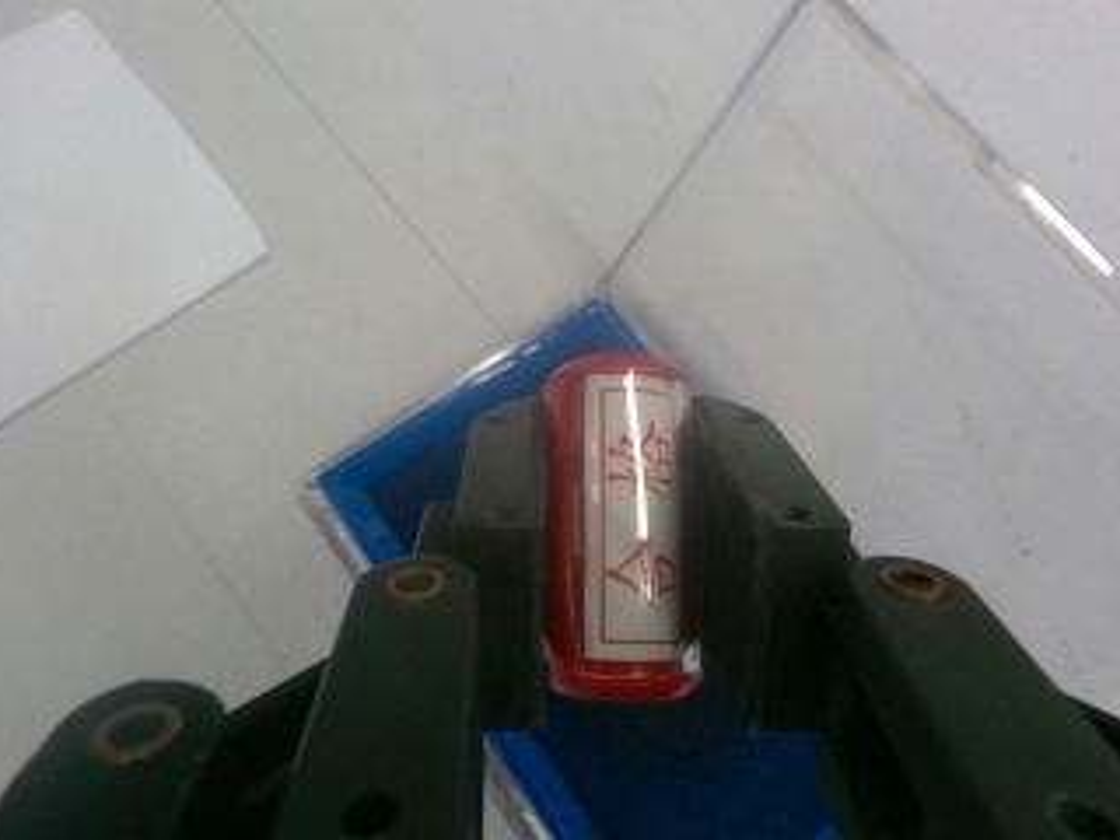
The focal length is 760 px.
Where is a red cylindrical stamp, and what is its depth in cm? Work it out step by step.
Pixel: (617, 635)
Endpoints: (618, 354), (623, 697)
Size in the image = sqrt((623 - 618)^2 + (697 - 354)^2) = 343 px
Actual size: about 4.0 cm
Depth = focal length * actual size / size in the image = 760 * 4.0 / 343 = 8.9 cm
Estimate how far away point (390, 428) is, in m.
0.19
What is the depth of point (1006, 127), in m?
0.24
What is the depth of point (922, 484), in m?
0.20
